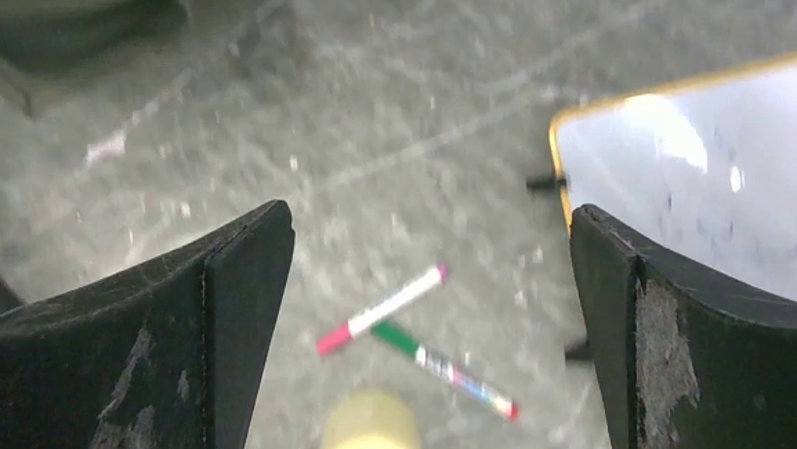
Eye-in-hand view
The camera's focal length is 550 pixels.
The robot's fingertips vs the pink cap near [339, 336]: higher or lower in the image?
In the image, the robot's fingertips appear higher than the pink cap near [339, 336].
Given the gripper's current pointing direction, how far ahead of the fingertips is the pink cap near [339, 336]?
Roughly 7.8 cm ahead of the tips.
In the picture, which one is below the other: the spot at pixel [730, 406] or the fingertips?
The spot at pixel [730, 406] appears below the fingertips in the picture.
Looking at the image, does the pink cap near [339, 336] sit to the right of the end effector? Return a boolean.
false
